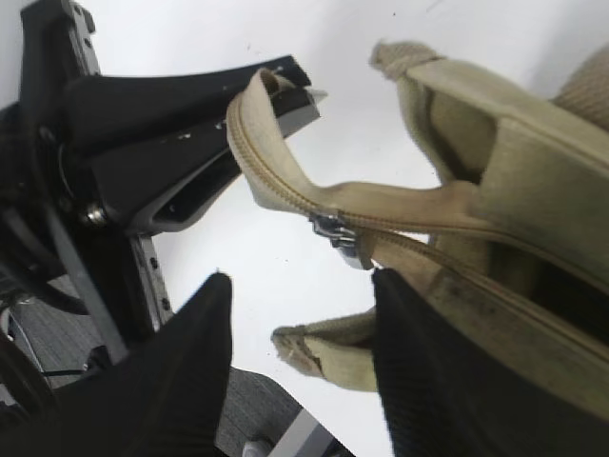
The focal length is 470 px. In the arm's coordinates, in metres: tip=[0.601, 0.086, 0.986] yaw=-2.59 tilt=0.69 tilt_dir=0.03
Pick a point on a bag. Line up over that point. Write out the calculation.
Bag: at (485, 309)
Going straight down, the gripper lands at: (490, 221)
Gap right in the picture ~ 0.040 m
Gap up in the picture ~ 0.000 m
Picture right, in the arm's axes = (cos(yaw), sin(yaw)) = (cos(-2.59), sin(-2.59)) = (-0.852, -0.524)
Picture up, in the arm's axes = (-sin(yaw), cos(yaw)) = (0.524, -0.852)
Move = gap right * picture right + gap up * picture up = 0.040 * (-0.852, -0.524) + 0.000 * (0.524, -0.852) = (-0.034, -0.021) m
Target = tip + move = (0.601, 0.086) + (-0.034, -0.021) = (0.567, 0.065) m
Distance to move = sqrt((-0.034)**2 + (-0.021)**2) = 0.040 m
Lined up to begin with (within 0.02 m)? 0.040 >= 0.02, so no
